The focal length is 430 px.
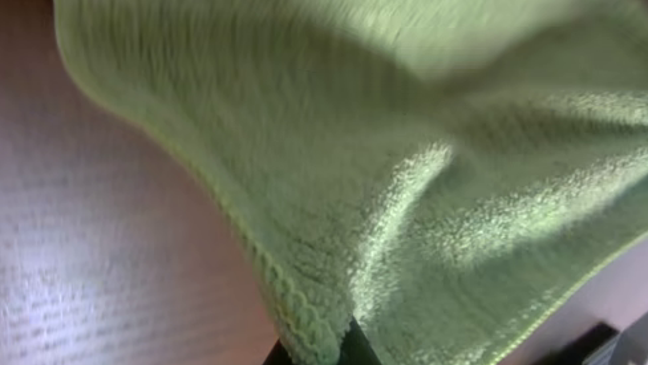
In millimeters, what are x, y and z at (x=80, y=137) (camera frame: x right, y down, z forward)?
(-74, -14, 129)

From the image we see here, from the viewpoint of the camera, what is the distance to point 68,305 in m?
0.147

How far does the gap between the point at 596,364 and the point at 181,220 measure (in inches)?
22.88

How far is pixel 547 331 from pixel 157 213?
17.28 inches

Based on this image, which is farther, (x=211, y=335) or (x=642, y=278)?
(x=642, y=278)

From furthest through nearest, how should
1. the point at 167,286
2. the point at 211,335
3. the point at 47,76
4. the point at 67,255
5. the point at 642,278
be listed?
the point at 642,278 → the point at 211,335 → the point at 167,286 → the point at 67,255 → the point at 47,76

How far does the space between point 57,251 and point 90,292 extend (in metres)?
0.021

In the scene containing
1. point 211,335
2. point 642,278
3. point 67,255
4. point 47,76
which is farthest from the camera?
point 642,278

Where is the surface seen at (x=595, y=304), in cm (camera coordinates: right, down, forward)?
(32.5, 14.6, 51.6)

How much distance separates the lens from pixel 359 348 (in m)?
0.074

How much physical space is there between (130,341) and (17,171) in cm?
8.0

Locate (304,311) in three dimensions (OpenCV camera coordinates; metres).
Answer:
(-0.003, 0.023, 0.077)

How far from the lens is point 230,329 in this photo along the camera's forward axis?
0.642 ft

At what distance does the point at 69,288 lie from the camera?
145 millimetres

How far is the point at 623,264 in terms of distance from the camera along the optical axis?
0.520 metres

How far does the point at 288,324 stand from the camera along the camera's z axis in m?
0.077

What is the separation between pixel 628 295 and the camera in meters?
0.597

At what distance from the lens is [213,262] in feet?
0.577

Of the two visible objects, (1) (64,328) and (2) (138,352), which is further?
(2) (138,352)

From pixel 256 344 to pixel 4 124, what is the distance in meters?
0.144

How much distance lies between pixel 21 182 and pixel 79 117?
0.025 m

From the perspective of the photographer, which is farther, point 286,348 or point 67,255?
point 67,255

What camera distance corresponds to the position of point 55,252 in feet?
0.452
